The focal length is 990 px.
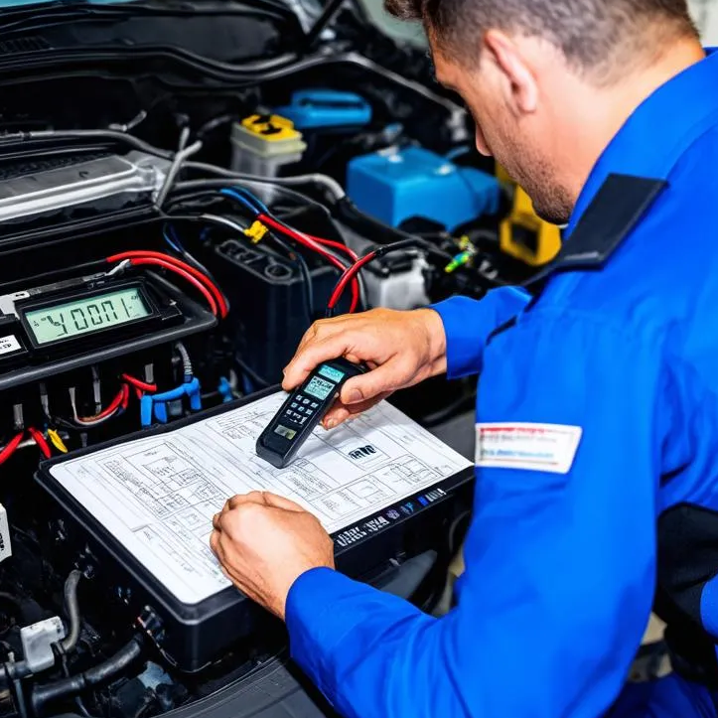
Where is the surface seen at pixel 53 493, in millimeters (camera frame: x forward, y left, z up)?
(1225, 369, -162)

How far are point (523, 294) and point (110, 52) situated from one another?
0.83 meters

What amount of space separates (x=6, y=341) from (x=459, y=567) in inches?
49.0

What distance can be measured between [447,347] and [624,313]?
56cm

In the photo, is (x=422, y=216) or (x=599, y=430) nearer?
(x=599, y=430)

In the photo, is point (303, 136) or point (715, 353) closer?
point (715, 353)

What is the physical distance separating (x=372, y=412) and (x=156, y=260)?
39 centimetres

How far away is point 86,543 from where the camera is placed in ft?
3.86

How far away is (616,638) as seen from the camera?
35.2 inches

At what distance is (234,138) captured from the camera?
1946 millimetres

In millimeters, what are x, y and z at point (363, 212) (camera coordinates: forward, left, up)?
(1989, -10, 294)

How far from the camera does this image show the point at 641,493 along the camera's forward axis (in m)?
0.88

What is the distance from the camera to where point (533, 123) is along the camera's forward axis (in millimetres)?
1004

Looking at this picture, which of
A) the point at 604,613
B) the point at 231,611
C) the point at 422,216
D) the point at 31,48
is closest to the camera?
the point at 604,613

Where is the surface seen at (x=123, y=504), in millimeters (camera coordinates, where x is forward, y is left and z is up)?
(1204, 280, -174)

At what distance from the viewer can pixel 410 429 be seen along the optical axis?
1.41 meters

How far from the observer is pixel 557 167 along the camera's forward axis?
1.04 meters

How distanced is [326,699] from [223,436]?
399mm

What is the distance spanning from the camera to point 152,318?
1390 millimetres

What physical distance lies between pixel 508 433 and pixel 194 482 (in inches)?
19.1

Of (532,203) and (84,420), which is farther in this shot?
(84,420)

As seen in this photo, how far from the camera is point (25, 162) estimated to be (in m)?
1.57

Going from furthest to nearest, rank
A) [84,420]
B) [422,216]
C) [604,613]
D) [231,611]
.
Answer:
[422,216]
[84,420]
[231,611]
[604,613]
